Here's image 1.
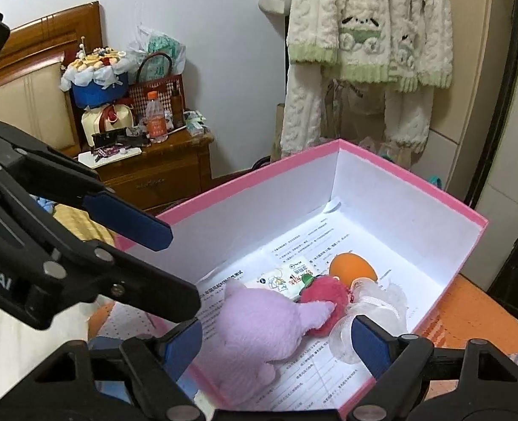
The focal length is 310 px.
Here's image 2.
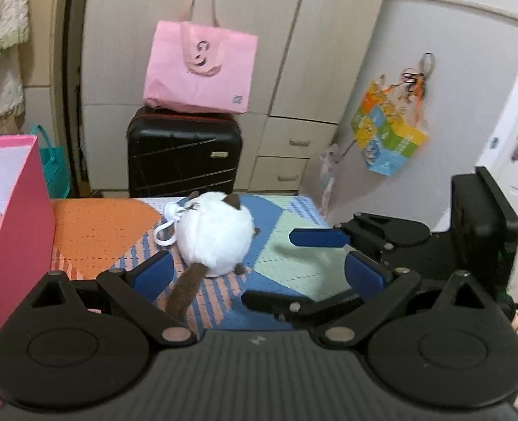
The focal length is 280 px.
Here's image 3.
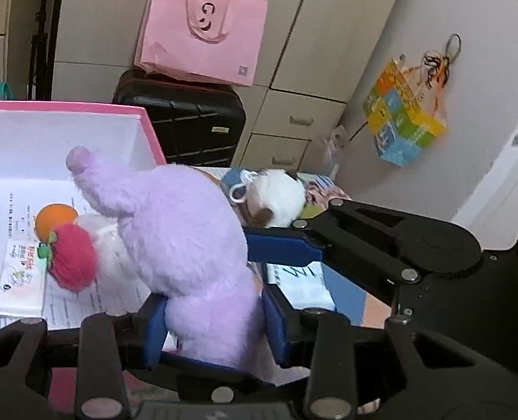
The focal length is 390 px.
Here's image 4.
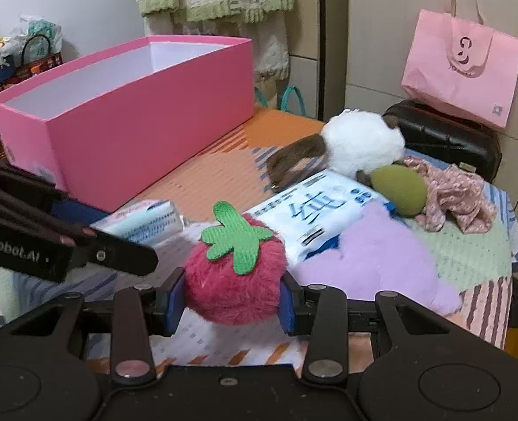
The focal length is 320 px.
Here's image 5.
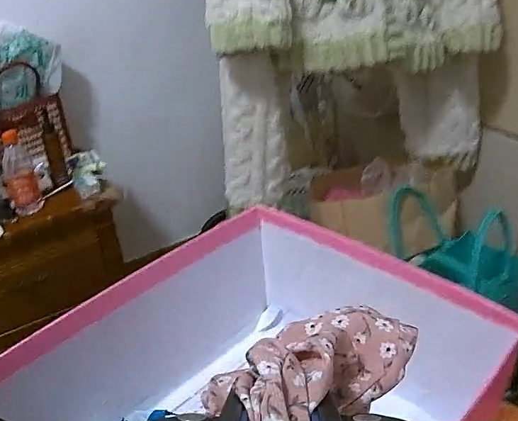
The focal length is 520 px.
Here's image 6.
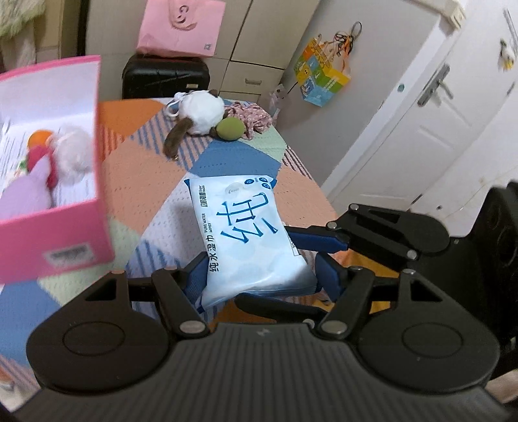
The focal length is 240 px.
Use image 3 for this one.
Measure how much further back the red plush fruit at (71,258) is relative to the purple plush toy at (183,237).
about 6.8 in
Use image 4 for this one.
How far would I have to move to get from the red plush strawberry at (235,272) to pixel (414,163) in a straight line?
about 9.1 in
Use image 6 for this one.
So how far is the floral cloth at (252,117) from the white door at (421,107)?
about 31.2 in
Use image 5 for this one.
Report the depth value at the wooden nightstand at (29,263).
about 38.5 in
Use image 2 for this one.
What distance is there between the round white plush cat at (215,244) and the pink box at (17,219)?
about 6.3 in
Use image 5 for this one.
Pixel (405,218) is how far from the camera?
about 40.7 in
